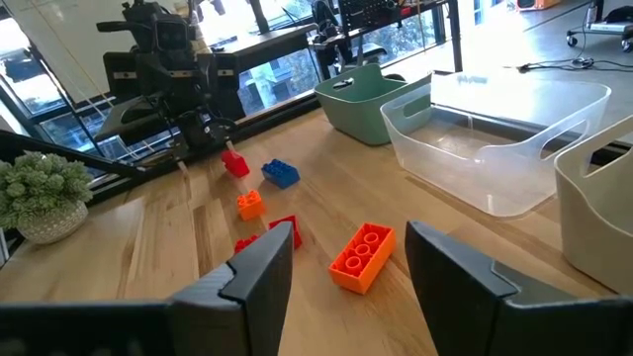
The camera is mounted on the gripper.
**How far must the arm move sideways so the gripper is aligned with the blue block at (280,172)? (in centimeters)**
I need to move sideways to line up with the blue block at (280,172), and the move is 7.4cm to the left.

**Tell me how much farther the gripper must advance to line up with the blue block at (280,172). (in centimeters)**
Looking down the gripper's axis, the fingertips are behind the blue block at (280,172) by 35.3cm.

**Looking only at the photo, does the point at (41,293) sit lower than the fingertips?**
Yes.

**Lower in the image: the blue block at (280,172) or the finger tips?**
In the image, the finger tips appear lower than the blue block at (280,172).

